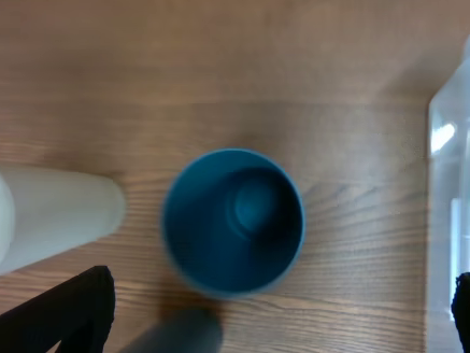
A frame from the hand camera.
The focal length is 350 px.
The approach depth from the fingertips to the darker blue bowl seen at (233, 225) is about 22.5 centimetres.
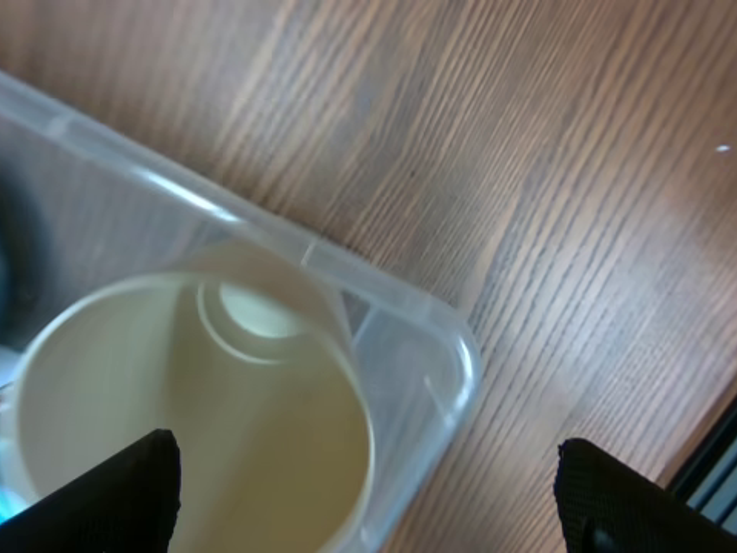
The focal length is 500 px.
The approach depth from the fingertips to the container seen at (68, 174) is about 19.6 centimetres.
